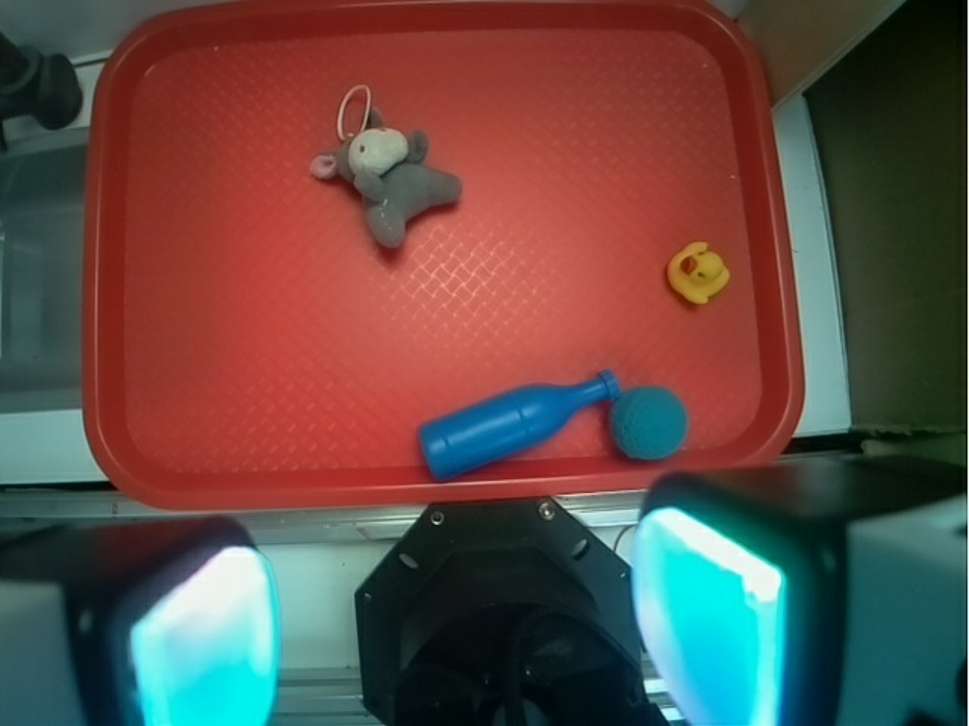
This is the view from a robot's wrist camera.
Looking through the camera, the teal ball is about 10.3in away.
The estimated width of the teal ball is 1.6in.
